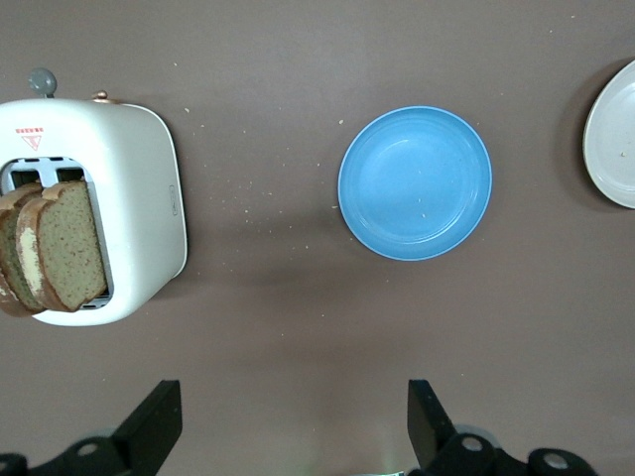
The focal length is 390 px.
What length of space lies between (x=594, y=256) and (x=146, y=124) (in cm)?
62.0

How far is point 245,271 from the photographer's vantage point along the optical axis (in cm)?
54.6

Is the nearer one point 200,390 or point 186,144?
point 186,144

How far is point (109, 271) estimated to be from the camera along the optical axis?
37.7 cm

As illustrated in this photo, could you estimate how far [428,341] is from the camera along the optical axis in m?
0.581

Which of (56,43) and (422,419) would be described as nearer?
(422,419)

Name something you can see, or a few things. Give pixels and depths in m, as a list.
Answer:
- white toaster (139,188): 0.389 m
- blue plate (415,183): 0.511 m

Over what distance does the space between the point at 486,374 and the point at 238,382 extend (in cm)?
38.8

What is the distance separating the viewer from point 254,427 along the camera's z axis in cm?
62.1

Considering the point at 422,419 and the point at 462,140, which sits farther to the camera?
the point at 462,140

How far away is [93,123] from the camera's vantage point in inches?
13.49

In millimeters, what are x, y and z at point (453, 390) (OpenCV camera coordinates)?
(211, 234, 605)

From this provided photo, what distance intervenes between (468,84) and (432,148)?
0.089m

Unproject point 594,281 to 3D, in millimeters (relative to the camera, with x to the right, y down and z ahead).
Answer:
(401, 57, 557)

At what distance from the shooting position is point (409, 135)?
1.613ft

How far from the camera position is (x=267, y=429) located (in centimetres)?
62.3

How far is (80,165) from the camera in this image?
34.9cm

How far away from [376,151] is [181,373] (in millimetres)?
441
